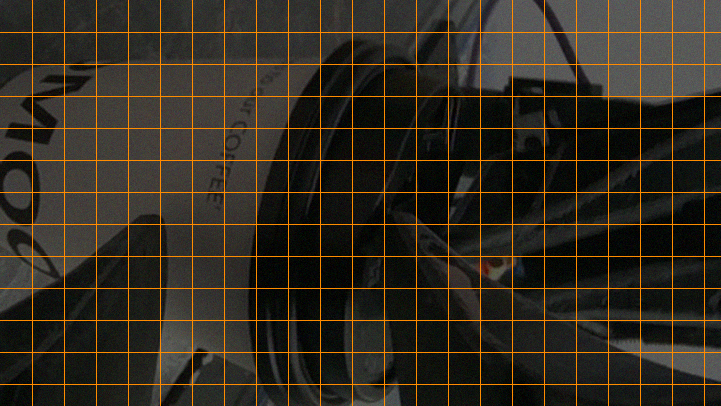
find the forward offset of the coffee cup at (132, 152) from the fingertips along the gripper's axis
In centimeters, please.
2.4 centimetres
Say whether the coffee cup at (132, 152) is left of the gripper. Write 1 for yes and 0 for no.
1
